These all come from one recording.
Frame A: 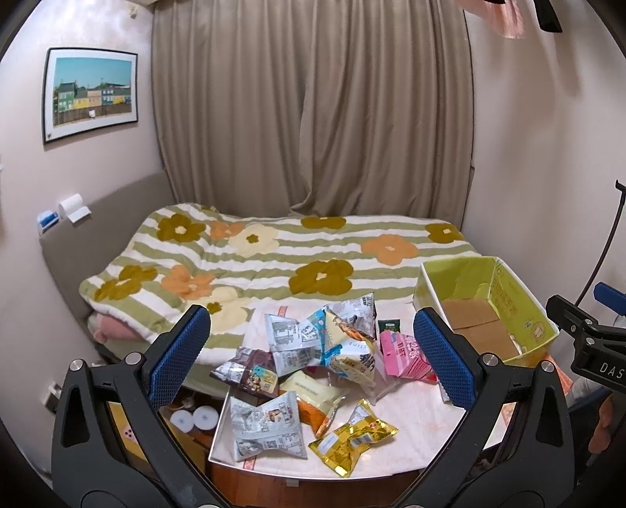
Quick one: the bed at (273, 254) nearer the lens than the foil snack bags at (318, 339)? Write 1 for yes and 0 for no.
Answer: 0
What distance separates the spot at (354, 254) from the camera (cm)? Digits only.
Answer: 118.1
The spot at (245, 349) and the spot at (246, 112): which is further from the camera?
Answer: spot at (246, 112)
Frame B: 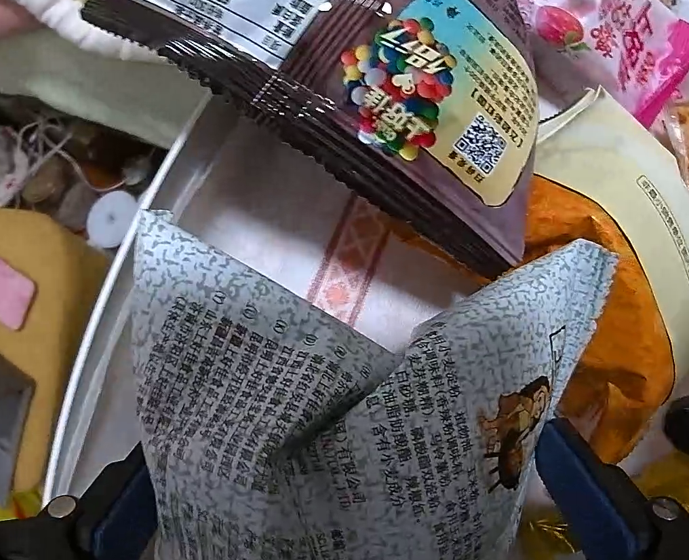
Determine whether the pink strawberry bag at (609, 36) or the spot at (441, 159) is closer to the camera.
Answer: spot at (441, 159)
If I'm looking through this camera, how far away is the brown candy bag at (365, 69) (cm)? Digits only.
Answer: 8.1
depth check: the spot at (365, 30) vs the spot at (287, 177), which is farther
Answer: spot at (287, 177)
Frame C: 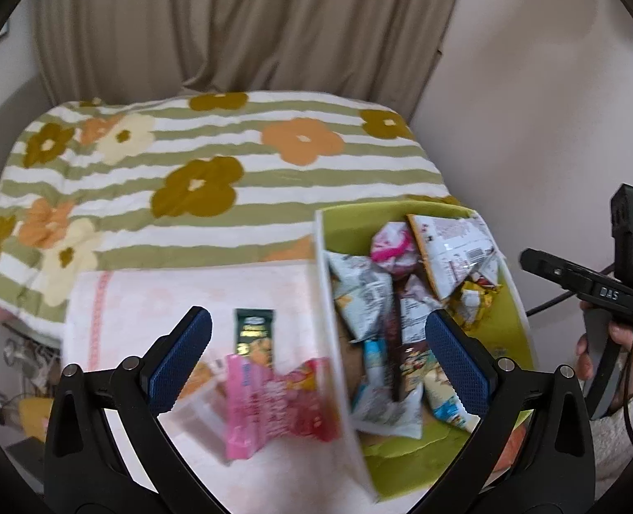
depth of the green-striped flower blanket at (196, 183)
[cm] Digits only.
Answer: 67.6
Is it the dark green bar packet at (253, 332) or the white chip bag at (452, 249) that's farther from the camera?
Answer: dark green bar packet
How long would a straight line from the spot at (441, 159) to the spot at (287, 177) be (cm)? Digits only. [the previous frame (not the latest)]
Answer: 7.1
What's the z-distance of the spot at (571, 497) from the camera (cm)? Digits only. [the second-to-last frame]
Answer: 7.4
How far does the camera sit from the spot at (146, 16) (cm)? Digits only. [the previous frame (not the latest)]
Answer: 7.4
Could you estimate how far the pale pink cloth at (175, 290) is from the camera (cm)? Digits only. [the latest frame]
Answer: 33.6
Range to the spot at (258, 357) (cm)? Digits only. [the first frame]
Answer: 39.2
